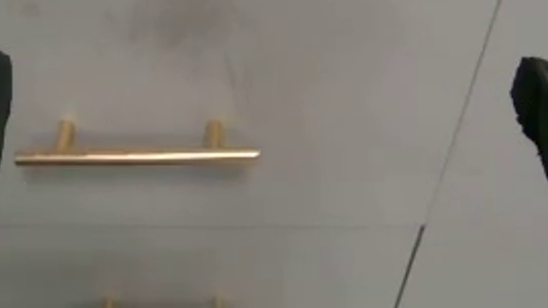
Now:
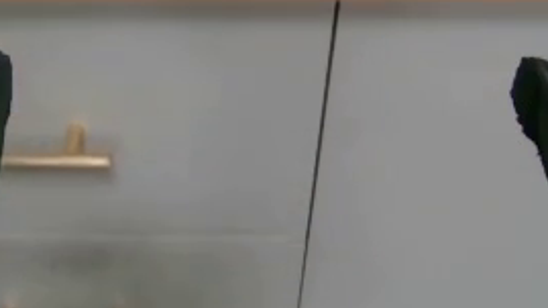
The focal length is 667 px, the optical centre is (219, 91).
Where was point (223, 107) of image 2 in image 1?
out of view
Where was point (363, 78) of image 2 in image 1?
out of view
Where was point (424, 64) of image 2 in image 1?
out of view
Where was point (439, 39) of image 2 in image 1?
out of view
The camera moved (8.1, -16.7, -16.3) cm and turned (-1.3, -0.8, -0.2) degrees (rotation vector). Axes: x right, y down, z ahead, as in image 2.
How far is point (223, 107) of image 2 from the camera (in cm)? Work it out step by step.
In image 1: out of view, so can't triangulate
Depth by eye ≈ 41.3 cm
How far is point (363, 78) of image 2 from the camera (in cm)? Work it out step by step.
In image 1: out of view, so can't triangulate
Depth by eye ≈ 39.3 cm
